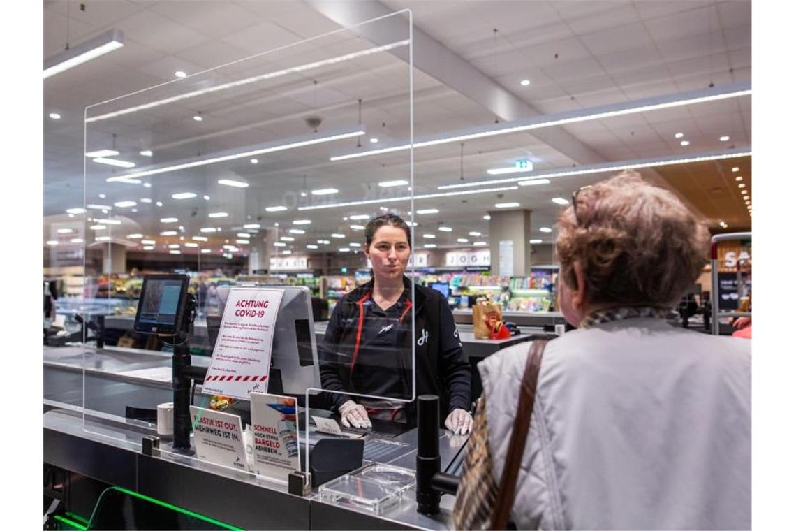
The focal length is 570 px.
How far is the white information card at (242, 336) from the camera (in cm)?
177.0
